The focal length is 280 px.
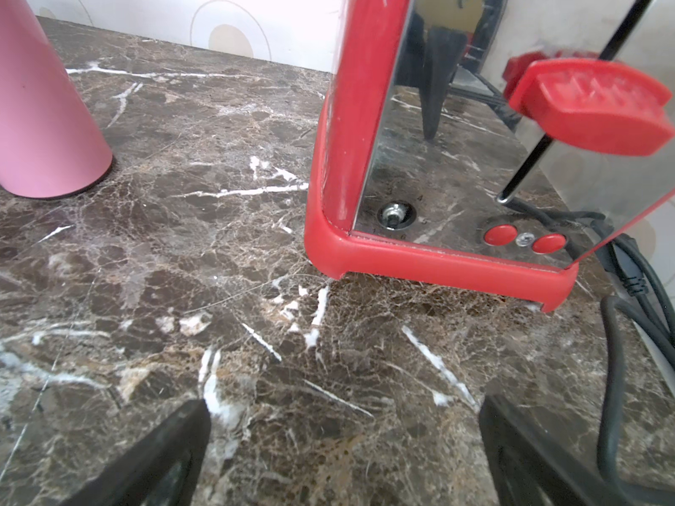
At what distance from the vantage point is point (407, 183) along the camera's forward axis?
0.432ft

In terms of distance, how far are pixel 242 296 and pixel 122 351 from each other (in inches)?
2.54

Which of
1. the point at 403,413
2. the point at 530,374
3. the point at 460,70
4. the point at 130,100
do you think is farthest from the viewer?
the point at 130,100

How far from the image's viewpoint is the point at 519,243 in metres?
0.15

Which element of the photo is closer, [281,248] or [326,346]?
[326,346]

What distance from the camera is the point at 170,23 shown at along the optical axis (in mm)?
364

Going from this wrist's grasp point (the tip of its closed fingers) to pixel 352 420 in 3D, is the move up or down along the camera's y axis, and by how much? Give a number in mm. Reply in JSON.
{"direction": "down", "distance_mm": 32}

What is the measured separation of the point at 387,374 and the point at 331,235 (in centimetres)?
8.2

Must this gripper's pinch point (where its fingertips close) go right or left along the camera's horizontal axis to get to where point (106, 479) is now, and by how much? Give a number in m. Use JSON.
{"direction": "left", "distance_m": 0.053}

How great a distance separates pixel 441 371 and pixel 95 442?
17.7 centimetres

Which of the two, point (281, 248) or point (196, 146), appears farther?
point (196, 146)

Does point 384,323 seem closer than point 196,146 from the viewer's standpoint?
Yes

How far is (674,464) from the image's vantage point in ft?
0.52

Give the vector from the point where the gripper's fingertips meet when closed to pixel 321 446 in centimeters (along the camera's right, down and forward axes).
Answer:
(-1.1, 3.9, 4.5)

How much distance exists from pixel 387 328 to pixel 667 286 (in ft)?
0.89

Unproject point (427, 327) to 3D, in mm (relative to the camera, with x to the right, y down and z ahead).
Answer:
(59, 45, 183)

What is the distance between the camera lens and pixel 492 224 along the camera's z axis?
0.14 meters

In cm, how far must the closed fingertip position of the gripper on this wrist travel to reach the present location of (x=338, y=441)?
6.1

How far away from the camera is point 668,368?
0.626 ft

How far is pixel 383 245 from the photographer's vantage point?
0.16 metres

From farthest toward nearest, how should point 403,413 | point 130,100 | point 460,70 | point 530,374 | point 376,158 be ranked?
point 130,100, point 530,374, point 403,413, point 376,158, point 460,70

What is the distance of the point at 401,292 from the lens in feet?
0.64

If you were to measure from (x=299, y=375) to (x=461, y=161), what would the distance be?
12.9 centimetres

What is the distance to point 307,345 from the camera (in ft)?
0.55

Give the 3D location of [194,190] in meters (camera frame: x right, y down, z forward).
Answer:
(-0.109, -0.045, 0.219)

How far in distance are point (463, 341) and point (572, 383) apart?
72 millimetres

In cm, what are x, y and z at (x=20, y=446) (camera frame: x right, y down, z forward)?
(-13.8, 7.8, 12.7)
